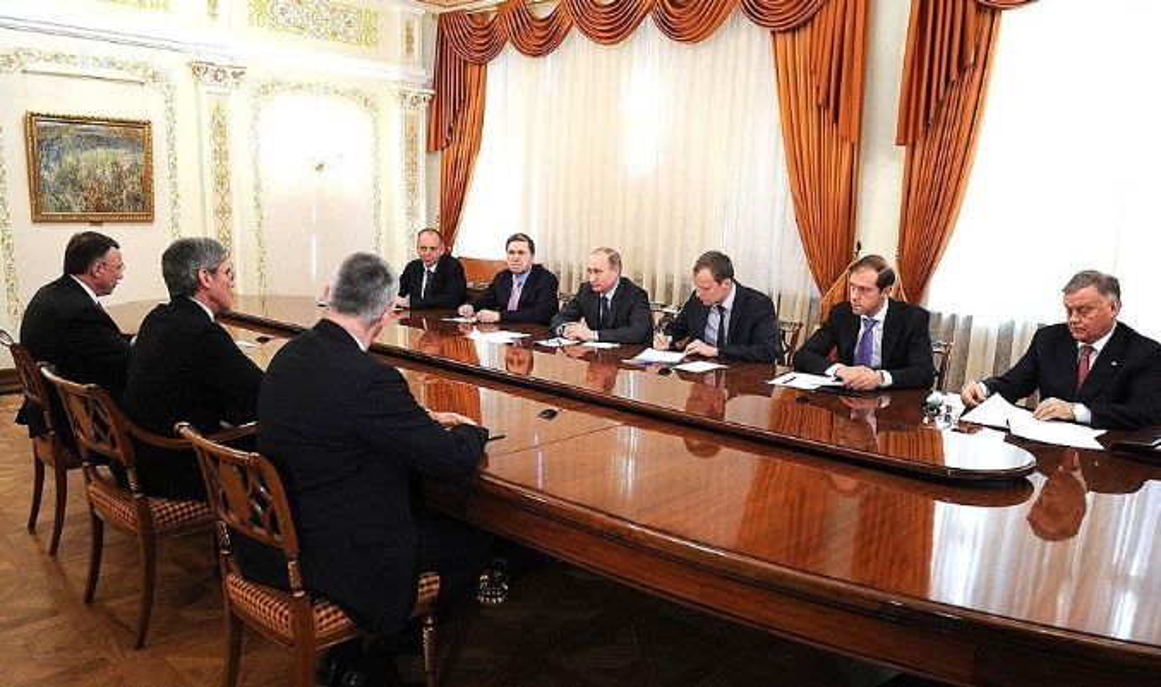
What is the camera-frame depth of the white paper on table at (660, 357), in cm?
374.3
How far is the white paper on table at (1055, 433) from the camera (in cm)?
258.8
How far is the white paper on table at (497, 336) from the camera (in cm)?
427.1
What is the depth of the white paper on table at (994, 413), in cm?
283.6
